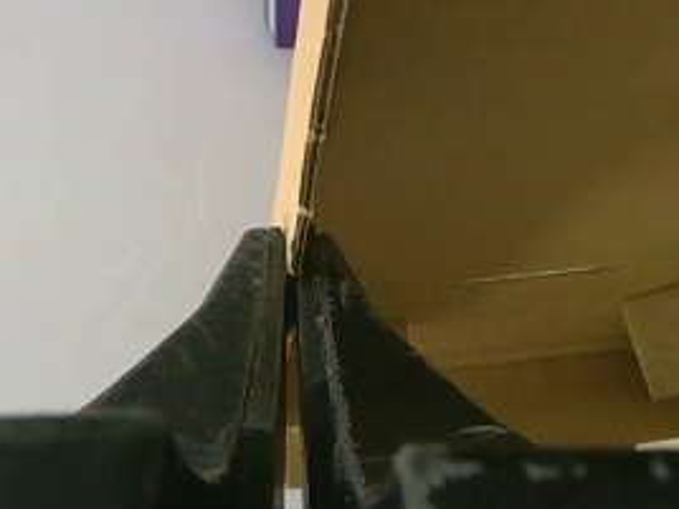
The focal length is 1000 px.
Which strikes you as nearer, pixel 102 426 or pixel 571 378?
pixel 102 426

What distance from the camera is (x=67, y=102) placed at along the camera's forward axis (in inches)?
31.08

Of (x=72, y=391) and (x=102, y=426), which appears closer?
(x=102, y=426)

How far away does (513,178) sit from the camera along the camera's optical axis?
0.17 meters

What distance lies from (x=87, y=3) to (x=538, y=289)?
26.07 inches

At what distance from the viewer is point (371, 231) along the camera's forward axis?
17.7 cm

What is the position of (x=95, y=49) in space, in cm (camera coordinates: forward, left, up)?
(80.0, 20.1, 16.8)

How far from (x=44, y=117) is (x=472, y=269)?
644mm

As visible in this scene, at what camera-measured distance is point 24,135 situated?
78.0cm

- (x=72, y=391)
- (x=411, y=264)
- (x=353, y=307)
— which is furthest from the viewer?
(x=72, y=391)

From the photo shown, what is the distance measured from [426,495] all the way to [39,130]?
79.3cm

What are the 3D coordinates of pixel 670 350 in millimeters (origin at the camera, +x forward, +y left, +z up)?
(257, -83, -24)

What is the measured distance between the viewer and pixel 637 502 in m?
0.03

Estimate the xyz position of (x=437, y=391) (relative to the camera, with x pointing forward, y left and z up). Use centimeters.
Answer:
(9.0, -0.8, -1.2)

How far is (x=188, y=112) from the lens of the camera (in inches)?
31.65

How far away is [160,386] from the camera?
0.09m

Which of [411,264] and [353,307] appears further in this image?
[411,264]

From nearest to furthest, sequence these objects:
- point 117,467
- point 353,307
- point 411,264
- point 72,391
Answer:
point 117,467, point 353,307, point 411,264, point 72,391

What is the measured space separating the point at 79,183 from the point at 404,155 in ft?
2.19

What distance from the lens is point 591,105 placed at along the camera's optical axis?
148mm

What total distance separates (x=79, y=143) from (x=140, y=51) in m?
0.09

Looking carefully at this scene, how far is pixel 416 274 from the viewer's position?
0.20 metres

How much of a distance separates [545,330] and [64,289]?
1.854ft
